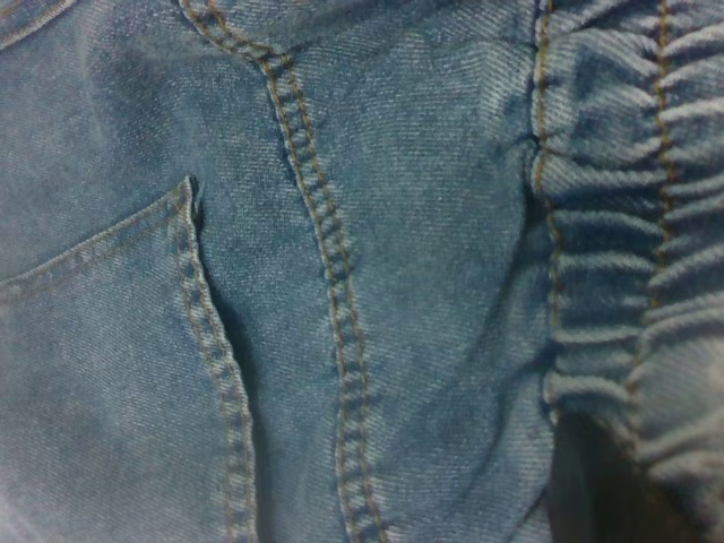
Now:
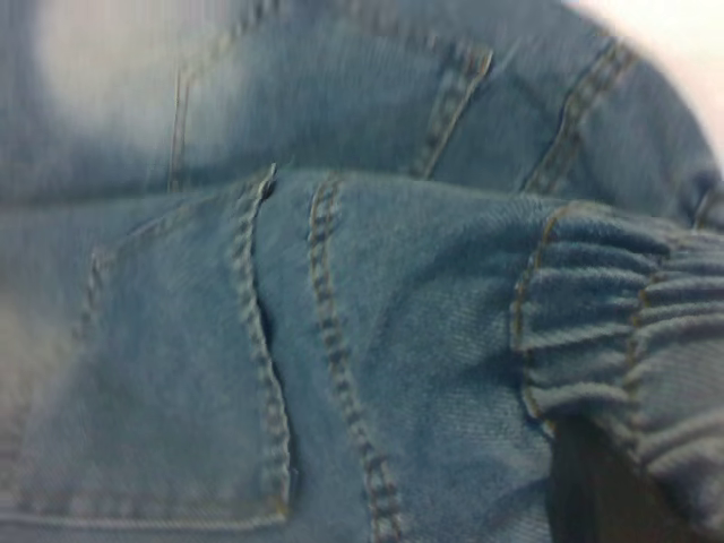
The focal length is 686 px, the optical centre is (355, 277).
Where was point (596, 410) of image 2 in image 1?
moved
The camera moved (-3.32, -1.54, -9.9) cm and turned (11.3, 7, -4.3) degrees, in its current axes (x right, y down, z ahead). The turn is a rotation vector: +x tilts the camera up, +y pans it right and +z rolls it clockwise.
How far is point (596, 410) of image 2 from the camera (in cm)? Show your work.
In image 1: it moved, so can't triangulate
Depth by eye ~ 12.0 cm
